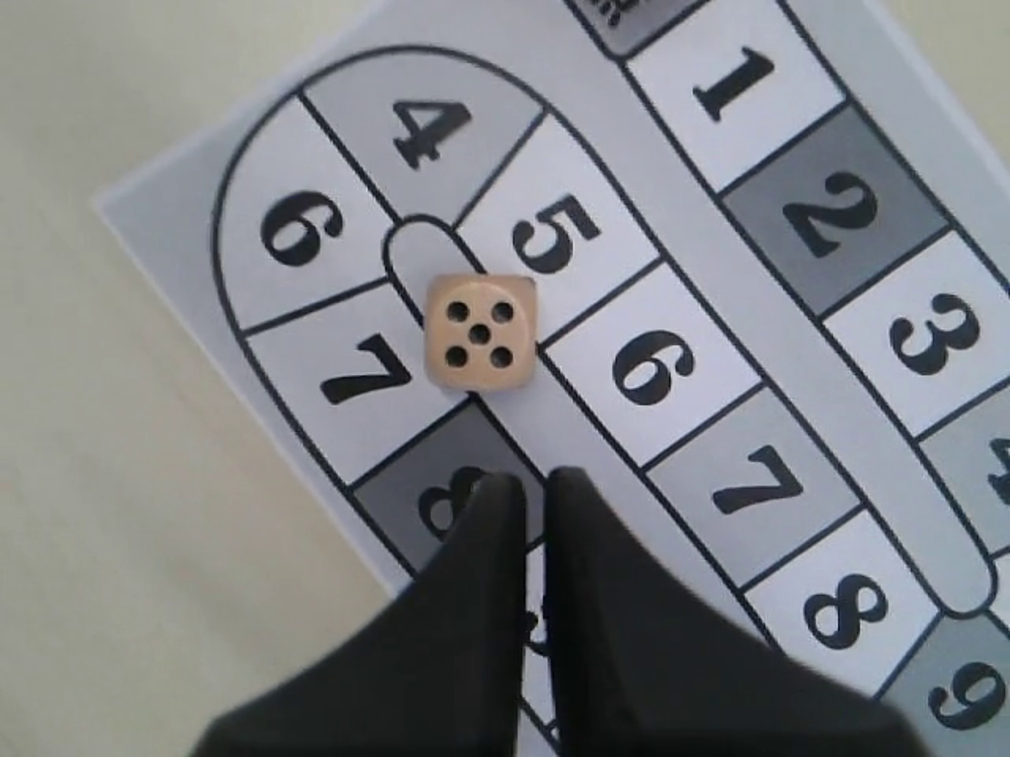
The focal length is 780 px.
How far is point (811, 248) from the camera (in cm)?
22.3
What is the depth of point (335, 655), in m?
0.066
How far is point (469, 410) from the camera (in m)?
0.226
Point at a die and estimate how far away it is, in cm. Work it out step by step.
Position in the image: (478, 316)
Edges: (481, 275), (481, 390)
Apparent size = 390 - 275 = 115 px
Actual size ≈ 2.9 cm
Depth = focal length × actual size / apparent size = 780 × 2.9 / 115 = 19.7 cm
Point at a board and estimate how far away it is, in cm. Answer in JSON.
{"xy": [748, 204], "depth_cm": 22.2}
